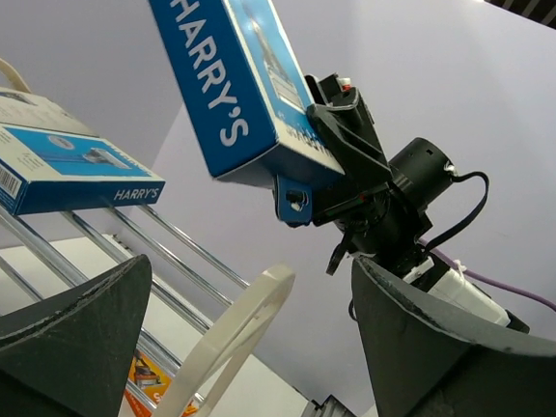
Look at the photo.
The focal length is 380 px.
Question: from the fingertips, is the box seen at (26, 152) under 50 cm away
(yes/no)
Answer: yes

